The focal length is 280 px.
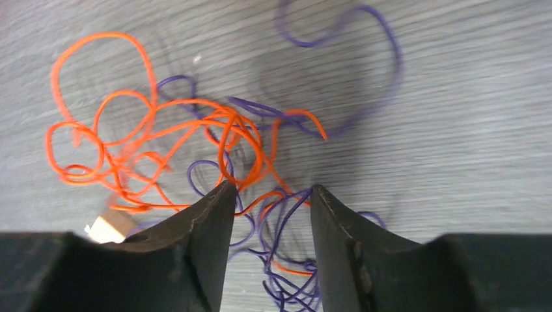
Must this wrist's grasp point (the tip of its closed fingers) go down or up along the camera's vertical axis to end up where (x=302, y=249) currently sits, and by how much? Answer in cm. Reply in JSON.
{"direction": "down", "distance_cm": 3.9}

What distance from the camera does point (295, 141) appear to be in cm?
14.4

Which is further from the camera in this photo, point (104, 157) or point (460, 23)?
point (104, 157)

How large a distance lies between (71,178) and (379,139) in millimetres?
212

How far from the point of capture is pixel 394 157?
0.439ft

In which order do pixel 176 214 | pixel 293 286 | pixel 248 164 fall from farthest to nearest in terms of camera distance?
pixel 293 286 > pixel 248 164 > pixel 176 214

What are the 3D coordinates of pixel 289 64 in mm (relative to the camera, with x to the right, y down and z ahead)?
(5, -43, 130)

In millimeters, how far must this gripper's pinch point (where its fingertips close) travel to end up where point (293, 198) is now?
16

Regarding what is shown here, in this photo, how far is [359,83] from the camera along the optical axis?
125mm

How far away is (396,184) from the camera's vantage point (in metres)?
0.139

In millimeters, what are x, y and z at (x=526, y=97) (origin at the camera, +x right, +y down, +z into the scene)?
(99, -23, 110)

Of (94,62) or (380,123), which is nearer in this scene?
(380,123)

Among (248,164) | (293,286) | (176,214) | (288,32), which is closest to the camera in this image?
(176,214)

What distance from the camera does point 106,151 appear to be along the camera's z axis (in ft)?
0.598

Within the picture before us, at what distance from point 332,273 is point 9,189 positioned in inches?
10.84

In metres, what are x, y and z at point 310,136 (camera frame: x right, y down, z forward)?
(0.016, -0.010, 0.141)

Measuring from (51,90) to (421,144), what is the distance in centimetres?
21.7

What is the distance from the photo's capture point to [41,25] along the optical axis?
15.9 cm

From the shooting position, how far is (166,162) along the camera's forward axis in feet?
0.567

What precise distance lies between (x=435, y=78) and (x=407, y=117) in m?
0.019

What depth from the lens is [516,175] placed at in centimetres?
12.2

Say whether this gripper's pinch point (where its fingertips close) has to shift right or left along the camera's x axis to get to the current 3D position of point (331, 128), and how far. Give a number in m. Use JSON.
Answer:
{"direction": "right", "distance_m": 0.029}

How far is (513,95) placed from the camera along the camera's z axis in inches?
4.38

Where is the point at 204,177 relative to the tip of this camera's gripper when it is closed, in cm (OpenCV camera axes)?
(-4.1, -0.5, 2.0)

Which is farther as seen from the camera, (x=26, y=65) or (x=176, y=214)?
(x=26, y=65)

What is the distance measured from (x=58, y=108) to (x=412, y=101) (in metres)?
0.209

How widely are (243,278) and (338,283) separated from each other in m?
0.127
